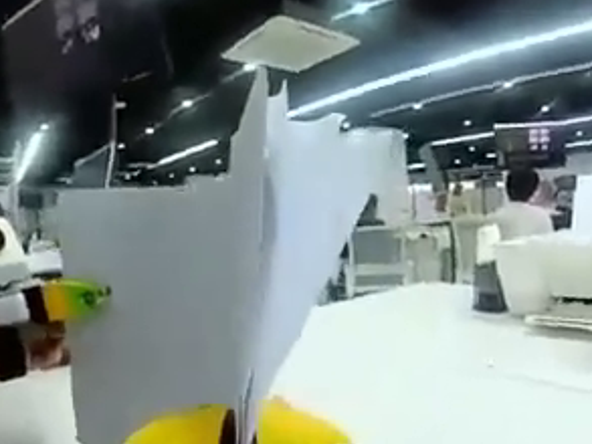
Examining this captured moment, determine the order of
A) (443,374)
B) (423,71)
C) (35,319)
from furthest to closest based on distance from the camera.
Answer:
(423,71)
(443,374)
(35,319)

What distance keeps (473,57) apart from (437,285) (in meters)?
3.446

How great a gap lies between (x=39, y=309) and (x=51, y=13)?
936 mm

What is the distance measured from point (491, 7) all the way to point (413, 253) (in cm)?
226.2

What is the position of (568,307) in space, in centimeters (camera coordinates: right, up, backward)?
(50.7, -15.6, -65.5)

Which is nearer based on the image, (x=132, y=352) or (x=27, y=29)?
(x=132, y=352)

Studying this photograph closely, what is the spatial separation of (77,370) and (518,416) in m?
0.413

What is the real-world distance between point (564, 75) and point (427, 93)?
186.9cm

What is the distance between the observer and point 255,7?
3051mm

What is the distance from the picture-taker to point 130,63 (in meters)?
0.797

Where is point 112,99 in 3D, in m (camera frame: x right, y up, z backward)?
(-0.407, 0.277, -0.864)

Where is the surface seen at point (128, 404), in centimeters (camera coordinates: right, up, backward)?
(-11.4, -13.0, -26.3)

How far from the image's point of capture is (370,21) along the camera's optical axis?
3.342 meters

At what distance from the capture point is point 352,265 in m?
3.206

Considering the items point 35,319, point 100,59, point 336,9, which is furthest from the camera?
point 336,9

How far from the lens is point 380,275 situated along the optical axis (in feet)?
10.271

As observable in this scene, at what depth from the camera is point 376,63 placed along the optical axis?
13.609 ft

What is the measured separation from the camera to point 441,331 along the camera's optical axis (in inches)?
27.73

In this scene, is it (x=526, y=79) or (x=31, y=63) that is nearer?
(x=31, y=63)

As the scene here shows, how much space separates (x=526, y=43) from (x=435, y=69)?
1.034 m

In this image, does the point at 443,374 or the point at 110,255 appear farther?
the point at 443,374

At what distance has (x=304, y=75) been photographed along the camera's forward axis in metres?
4.373

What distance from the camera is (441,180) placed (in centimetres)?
366.5
